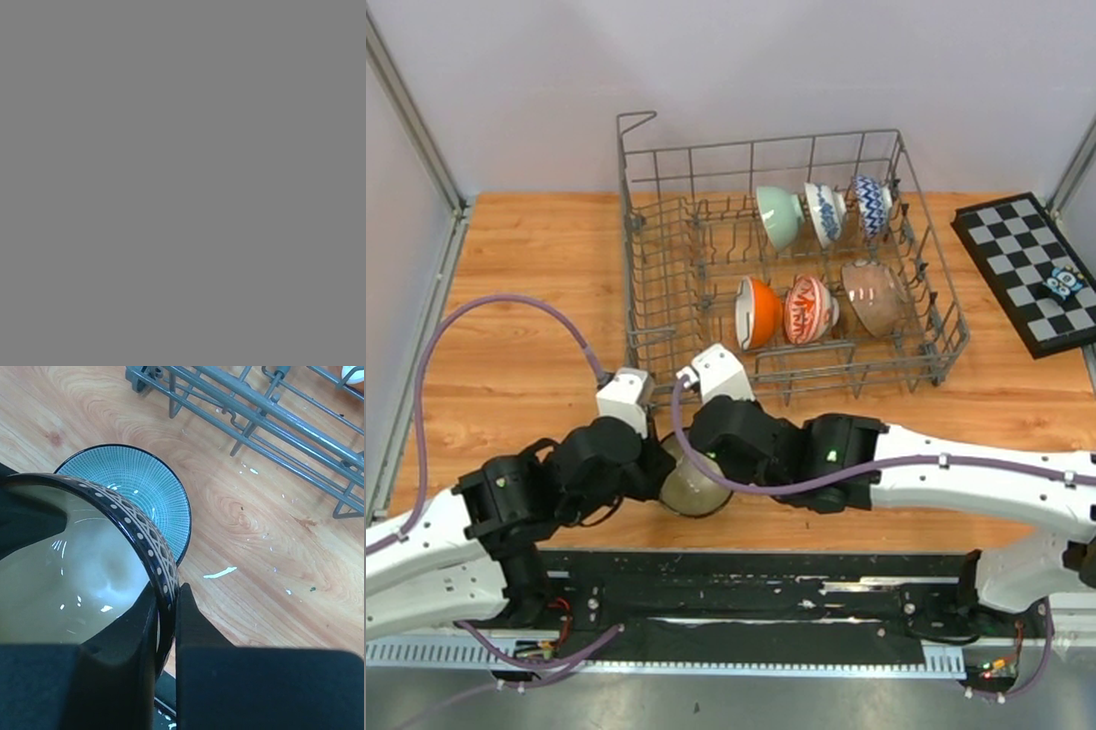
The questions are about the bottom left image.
Looking through the camera, the dark-rimmed beige bowl at (61,586) is about 7 in away.
Relative to the camera, the teal bowl at (149,488) sits at a depth of 10 in.
The z-distance from the camera to the spot at pixel (9,555) is 7 in.
The distance from the dark-rimmed beige bowl at (61,586) to the teal bowl at (149,488) is 4 in.
The 3D distance between the spot at pixel (310,395) and the spot at pixel (295,610) comes to 8 in.
The scene depth at the spot at pixel (316,395) is 13 in.
The z-distance from the camera to the spot at pixel (124,459) is 10 in.
Of the spot at pixel (4,554) and the spot at pixel (295,610), the one farther from the camera is the spot at pixel (295,610).
